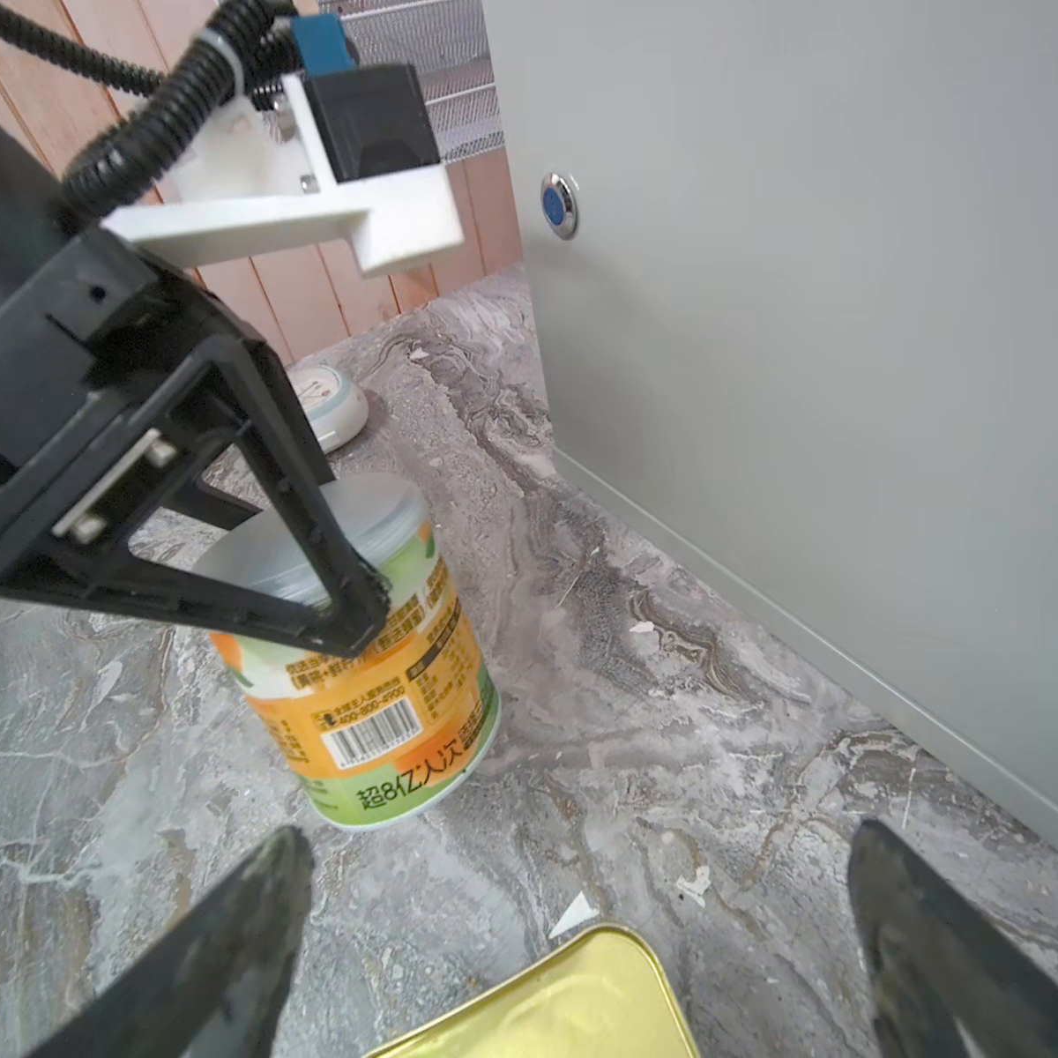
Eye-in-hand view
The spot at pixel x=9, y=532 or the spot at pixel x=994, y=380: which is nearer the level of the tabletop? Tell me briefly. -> It's the spot at pixel x=994, y=380.
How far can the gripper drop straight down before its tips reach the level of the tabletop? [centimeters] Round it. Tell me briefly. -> The drop is 16 cm.
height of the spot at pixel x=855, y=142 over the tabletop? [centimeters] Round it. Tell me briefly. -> Its height is 21 cm.
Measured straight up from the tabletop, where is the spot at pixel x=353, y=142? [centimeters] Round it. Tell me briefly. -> Its height is 23 cm.
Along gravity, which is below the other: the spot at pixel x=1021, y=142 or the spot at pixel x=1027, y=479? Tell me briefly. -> The spot at pixel x=1027, y=479 is lower.
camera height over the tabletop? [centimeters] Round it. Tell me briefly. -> The camera is at 26 cm.
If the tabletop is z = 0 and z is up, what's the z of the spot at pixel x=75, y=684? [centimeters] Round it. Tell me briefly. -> Its height is 0 cm.
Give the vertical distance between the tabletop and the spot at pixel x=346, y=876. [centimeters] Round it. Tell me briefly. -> Its height is 0 cm.
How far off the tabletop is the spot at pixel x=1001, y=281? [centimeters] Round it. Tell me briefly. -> Its height is 18 cm.
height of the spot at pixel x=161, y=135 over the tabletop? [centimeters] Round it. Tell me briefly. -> Its height is 24 cm.
